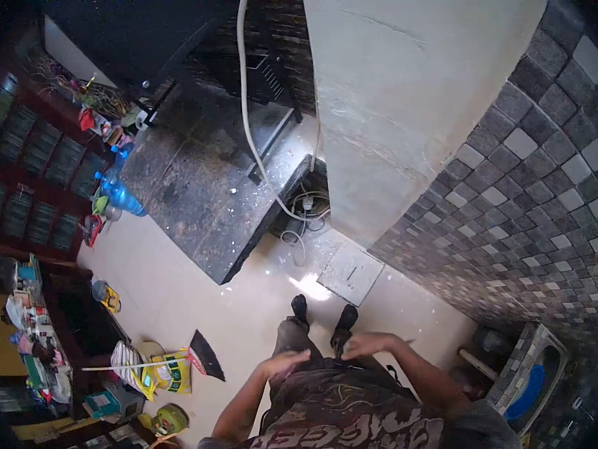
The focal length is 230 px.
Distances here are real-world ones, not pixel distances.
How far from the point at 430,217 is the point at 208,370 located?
5.114ft

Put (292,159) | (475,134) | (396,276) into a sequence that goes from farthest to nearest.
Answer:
1. (396,276)
2. (292,159)
3. (475,134)

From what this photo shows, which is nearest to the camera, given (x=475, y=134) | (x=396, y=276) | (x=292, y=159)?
(x=475, y=134)

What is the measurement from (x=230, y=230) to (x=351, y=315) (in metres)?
0.928

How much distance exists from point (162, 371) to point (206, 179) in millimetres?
1277

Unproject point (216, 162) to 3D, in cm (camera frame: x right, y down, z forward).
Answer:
(-27.4, -20.7, 71.2)

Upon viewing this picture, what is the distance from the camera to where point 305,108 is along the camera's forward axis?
65.7 centimetres

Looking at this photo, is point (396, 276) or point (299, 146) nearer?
point (299, 146)

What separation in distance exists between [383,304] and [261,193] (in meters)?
1.026

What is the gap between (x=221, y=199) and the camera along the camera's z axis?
0.676 m

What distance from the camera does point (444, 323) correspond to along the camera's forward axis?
1108 millimetres

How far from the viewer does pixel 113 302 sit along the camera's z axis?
4.958 feet

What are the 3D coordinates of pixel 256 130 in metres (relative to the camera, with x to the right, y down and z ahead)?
(-0.139, -0.309, 0.699)

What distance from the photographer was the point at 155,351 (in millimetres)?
1210

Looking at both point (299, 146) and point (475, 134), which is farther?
point (299, 146)

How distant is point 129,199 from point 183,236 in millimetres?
1258

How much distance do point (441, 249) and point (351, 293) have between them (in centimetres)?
81.2

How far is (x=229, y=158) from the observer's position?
0.698 metres

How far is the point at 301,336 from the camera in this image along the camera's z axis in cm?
77.0

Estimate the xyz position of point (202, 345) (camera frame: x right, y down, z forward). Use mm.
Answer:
(-653, 818, 1301)

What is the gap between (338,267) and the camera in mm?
1385

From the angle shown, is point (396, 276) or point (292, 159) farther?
point (396, 276)

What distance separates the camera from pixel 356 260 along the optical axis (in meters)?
1.386
